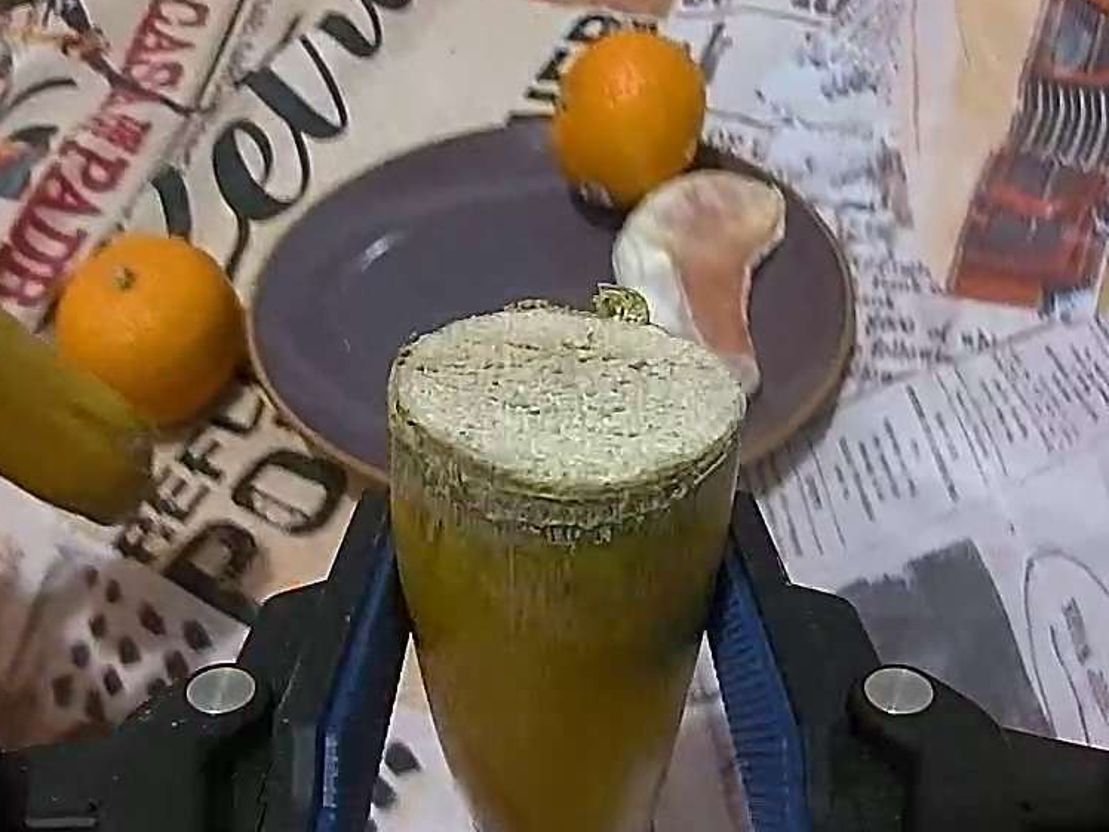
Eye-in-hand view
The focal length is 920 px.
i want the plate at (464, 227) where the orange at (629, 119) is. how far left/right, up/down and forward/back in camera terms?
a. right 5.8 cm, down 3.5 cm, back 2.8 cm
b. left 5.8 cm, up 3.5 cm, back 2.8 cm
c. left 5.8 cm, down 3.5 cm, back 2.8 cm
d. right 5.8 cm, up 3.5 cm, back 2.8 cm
d

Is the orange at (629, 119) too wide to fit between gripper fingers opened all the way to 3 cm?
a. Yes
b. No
a

